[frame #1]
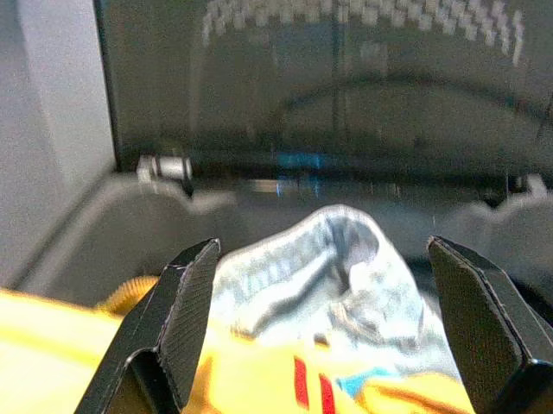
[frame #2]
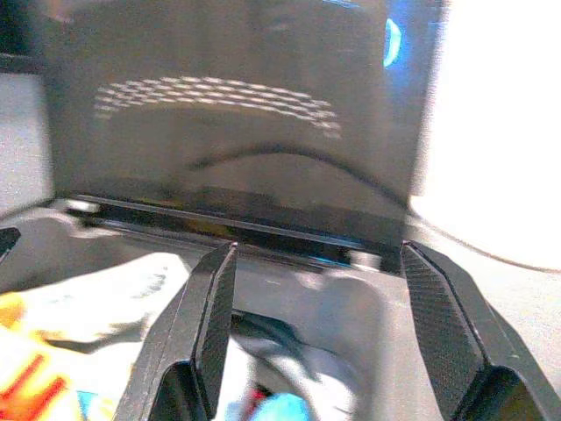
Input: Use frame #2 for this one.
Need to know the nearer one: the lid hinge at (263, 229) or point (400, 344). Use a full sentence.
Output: Comparing the lid hinge at (263, 229) and point (400, 344), the smaller distance from the camera belongs to point (400, 344).
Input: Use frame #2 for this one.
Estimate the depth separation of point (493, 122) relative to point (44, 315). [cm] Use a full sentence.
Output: The depth of point (493, 122) exceeds that of point (44, 315) by 8.7 centimeters.
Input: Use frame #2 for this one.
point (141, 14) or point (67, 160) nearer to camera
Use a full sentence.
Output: Between point (141, 14) and point (67, 160), the lens is nearest to point (141, 14).
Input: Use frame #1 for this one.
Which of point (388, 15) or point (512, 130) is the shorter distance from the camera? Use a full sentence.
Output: Of point (512, 130) and point (388, 15), the one nearer the lens is point (388, 15).
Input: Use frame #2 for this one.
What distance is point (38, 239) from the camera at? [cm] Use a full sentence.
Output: Point (38, 239) sits 37.7 centimeters from the camera.
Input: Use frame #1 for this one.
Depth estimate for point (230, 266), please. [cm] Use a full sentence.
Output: The distance between the lens and point (230, 266) is 26.8 centimeters.
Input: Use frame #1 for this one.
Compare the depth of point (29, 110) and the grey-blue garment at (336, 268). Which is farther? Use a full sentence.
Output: Looking at point (29, 110) and the grey-blue garment at (336, 268), the one further back is point (29, 110).
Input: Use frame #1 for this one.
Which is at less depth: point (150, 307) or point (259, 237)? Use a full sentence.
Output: Between point (150, 307) and point (259, 237), the one more in the foreground is point (150, 307).
